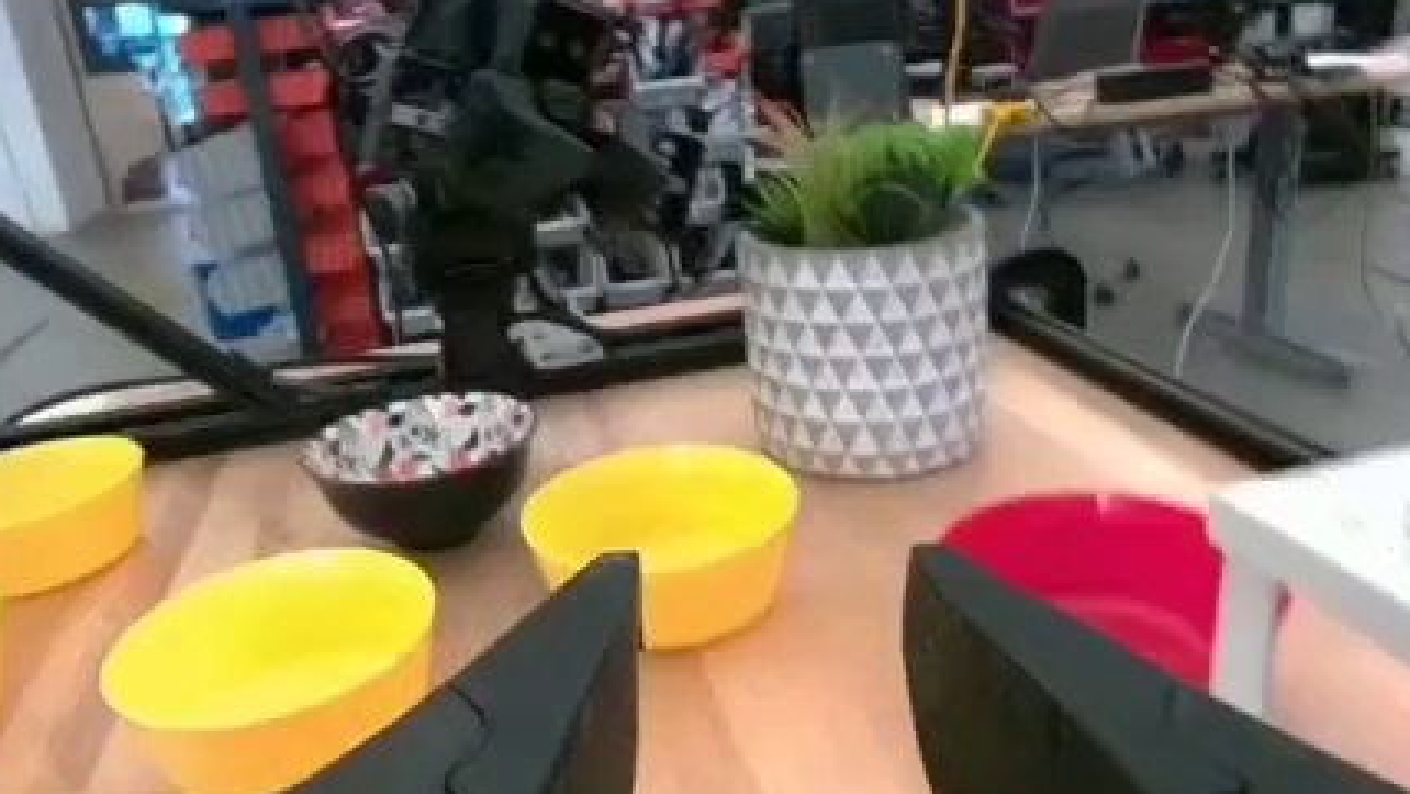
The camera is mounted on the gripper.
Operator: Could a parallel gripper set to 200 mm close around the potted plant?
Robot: yes
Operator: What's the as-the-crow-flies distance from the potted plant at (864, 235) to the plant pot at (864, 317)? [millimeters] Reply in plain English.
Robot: Straight-line distance, the potted plant at (864, 235) to the plant pot at (864, 317): 43 mm.
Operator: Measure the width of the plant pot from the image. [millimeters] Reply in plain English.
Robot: Side to side, the width of the plant pot is about 121 mm.
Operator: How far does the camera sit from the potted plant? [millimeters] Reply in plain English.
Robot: Relative to the camera, the potted plant sits at a depth of 535 mm.
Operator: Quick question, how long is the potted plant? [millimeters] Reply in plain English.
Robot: Measured end to end, the potted plant is approximately 177 mm.
